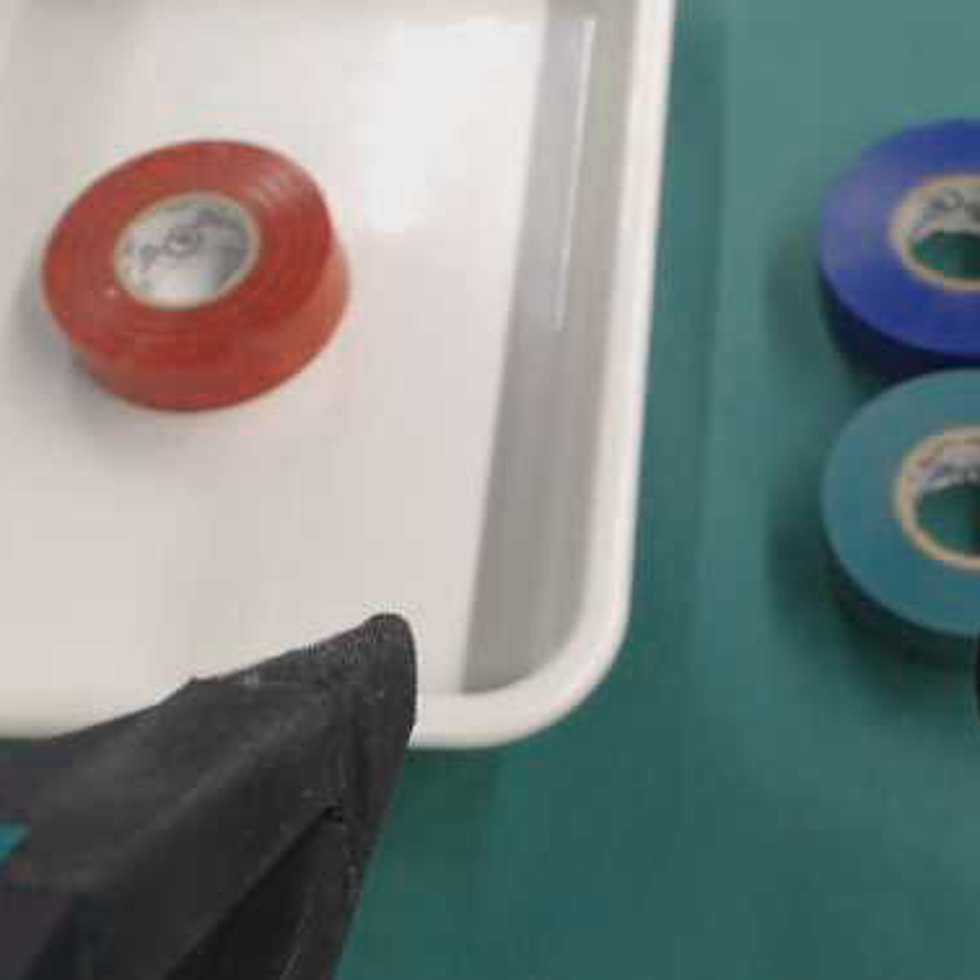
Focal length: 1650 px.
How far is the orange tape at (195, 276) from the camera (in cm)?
40.3
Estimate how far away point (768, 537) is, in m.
0.392
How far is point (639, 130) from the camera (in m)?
0.400
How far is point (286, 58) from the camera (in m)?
0.473
